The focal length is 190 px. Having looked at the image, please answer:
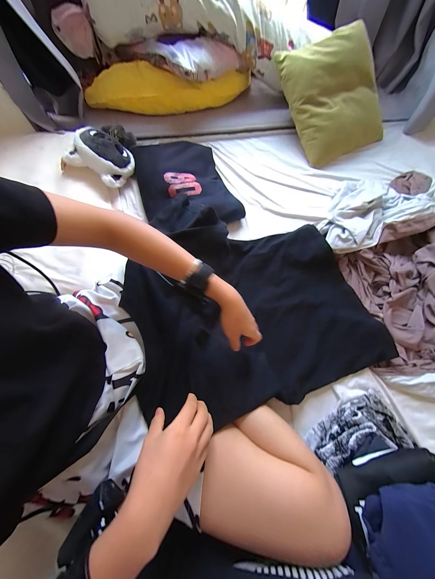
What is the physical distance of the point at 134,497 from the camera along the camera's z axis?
19.7 centimetres

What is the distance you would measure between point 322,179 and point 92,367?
93.7 cm

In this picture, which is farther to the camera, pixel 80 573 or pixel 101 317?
pixel 101 317

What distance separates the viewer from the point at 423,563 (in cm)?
24.8

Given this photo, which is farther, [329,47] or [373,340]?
[329,47]

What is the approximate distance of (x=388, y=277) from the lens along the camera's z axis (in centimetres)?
54.9

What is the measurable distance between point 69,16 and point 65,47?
0.307ft

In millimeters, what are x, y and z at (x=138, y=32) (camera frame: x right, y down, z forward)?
(-274, -887, 652)

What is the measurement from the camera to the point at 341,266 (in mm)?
572

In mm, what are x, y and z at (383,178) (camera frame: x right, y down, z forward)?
(676, -455, 773)

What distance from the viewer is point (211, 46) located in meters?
0.699

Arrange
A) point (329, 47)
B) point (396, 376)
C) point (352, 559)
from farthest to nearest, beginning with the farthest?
point (329, 47)
point (396, 376)
point (352, 559)

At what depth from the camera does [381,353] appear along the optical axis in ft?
1.540

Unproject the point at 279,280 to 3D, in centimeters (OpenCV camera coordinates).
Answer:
(18.3, -2.6, 55.7)

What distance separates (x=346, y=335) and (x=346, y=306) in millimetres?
83

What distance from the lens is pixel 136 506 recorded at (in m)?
0.191

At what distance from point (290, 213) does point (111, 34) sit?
2.866 feet

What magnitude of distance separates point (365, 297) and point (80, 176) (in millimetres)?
945

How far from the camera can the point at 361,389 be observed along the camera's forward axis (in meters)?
0.465

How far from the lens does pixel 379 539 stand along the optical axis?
10.84 inches

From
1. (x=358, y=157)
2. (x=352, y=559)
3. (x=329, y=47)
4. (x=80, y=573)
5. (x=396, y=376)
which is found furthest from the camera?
(x=358, y=157)

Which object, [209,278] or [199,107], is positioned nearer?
[209,278]

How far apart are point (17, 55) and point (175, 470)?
1105 millimetres
